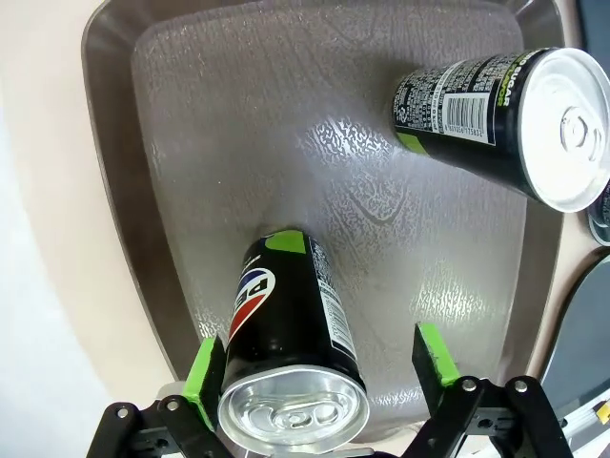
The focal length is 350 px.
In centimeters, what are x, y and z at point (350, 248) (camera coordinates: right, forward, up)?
(2.8, 21.4, -0.9)

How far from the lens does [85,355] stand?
234mm

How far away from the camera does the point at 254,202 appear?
19.7 centimetres

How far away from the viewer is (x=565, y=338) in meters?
0.276

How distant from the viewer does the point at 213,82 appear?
0.561 ft

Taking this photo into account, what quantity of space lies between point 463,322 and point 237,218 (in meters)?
0.188

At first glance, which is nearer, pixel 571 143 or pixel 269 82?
pixel 571 143

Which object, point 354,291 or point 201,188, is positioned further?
point 354,291

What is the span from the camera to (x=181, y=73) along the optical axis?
16.7cm

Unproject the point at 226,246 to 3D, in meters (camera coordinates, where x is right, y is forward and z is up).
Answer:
(-0.048, 0.206, -0.008)

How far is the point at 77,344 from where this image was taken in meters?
0.230

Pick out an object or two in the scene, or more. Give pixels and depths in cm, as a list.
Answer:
- upright drink can (285, 353): 10.3 cm

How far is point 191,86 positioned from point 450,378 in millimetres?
182

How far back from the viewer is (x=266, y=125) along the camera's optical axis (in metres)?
0.182

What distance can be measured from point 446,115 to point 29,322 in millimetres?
328

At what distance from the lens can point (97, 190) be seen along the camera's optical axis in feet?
0.614

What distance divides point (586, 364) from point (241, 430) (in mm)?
435

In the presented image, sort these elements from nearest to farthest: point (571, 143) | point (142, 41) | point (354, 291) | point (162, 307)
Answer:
point (571, 143)
point (142, 41)
point (162, 307)
point (354, 291)
